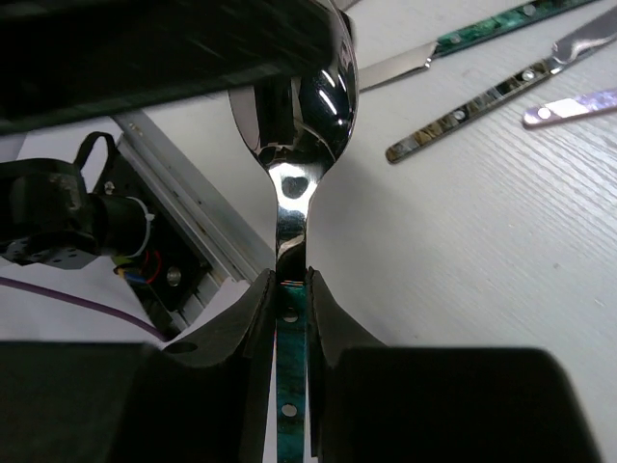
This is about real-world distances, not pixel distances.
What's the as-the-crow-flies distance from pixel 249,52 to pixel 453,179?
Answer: 21.2 centimeters
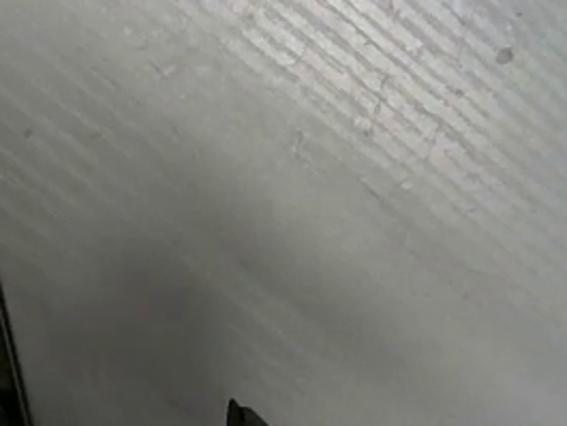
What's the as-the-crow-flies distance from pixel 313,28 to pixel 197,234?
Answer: 4.0 centimeters
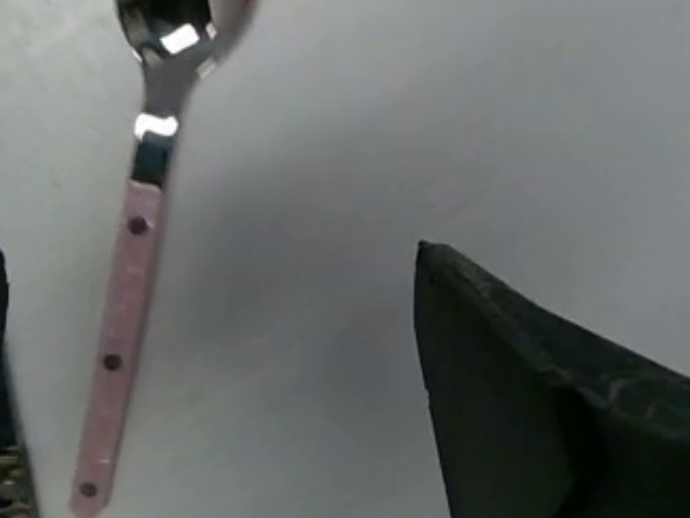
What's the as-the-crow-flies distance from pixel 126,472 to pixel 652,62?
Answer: 21.5 centimeters
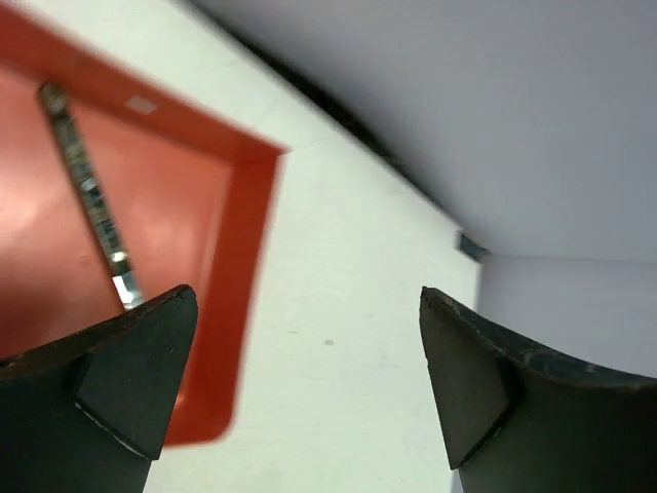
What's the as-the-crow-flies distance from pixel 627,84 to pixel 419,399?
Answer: 44.0 centimeters
